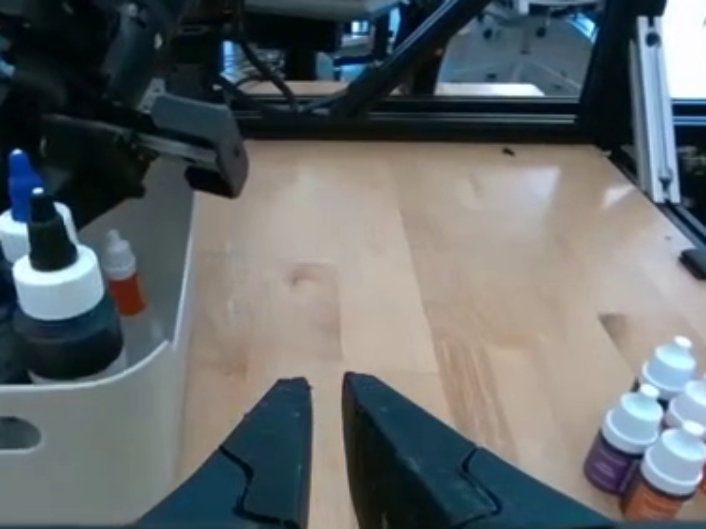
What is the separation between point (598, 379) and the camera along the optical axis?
309mm

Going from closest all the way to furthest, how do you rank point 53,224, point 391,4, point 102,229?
point 53,224, point 102,229, point 391,4

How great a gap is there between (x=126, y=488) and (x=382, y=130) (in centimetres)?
41.4

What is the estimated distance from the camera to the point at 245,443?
0.075 metres

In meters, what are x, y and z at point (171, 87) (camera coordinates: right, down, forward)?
(-0.159, -0.155, 0.519)

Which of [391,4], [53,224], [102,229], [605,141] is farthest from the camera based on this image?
[391,4]

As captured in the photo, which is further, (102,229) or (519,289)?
(519,289)

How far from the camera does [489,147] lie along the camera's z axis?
551 millimetres

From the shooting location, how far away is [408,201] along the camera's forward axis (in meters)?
0.456

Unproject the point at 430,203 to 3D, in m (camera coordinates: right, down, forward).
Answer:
(0.054, -0.044, 0.455)

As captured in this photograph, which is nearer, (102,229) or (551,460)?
(551,460)

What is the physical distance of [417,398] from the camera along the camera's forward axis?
0.288 metres

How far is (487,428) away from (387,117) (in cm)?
34.4

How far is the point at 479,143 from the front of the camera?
558 millimetres

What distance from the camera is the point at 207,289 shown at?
348mm

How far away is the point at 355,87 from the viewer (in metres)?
0.537

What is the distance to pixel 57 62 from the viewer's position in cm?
24.4

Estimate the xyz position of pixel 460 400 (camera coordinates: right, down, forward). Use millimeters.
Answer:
(49, 63, 289)

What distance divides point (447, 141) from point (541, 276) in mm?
211

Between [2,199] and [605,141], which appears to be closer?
[2,199]

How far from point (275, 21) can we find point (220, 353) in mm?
589

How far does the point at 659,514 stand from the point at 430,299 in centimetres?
15.8

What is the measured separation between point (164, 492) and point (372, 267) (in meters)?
0.199
